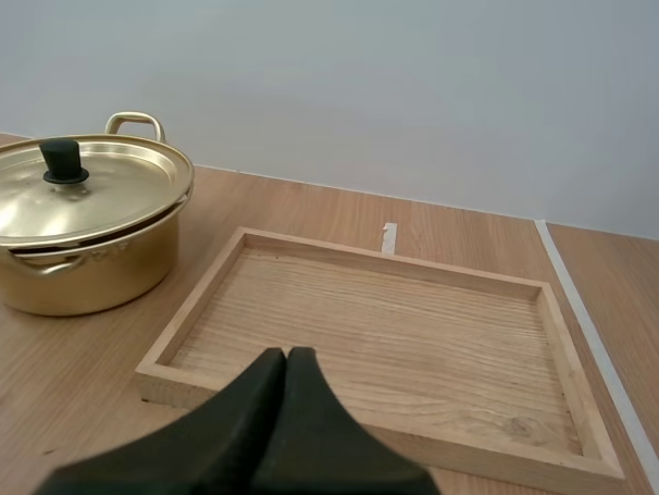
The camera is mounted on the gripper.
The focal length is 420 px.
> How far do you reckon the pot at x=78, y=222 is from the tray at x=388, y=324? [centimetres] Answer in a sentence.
Measured in 3D, the distance from the pot at x=78, y=222 to the tray at x=388, y=324 is 21.4 centimeters.
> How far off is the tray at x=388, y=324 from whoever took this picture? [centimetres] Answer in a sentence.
The distance from the camera to the tray at x=388, y=324 comes out to 30.1 centimeters.
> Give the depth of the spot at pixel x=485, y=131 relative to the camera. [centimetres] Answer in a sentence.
The spot at pixel x=485, y=131 is at a depth of 42.5 centimeters.
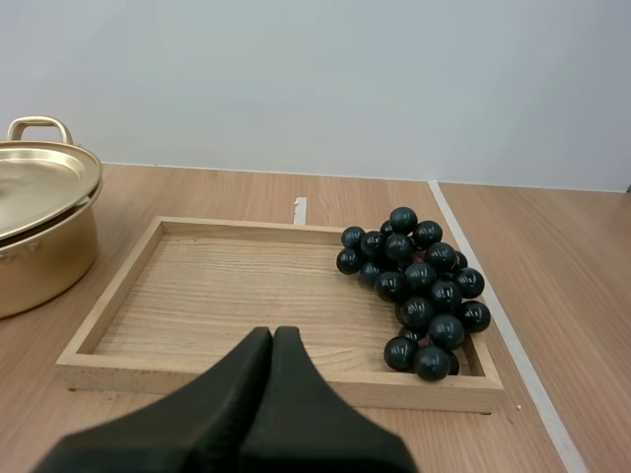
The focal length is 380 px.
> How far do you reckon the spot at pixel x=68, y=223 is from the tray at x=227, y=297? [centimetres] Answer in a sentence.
Measured in 3D, the distance from the spot at pixel x=68, y=223 to the tray at x=227, y=297 is 12.0 centimeters.
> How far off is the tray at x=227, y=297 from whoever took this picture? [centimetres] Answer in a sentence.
The distance from the camera to the tray at x=227, y=297 comes out to 29.0 centimeters.
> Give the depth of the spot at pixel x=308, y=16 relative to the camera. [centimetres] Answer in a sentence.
The spot at pixel x=308, y=16 is at a depth of 37.9 centimeters.
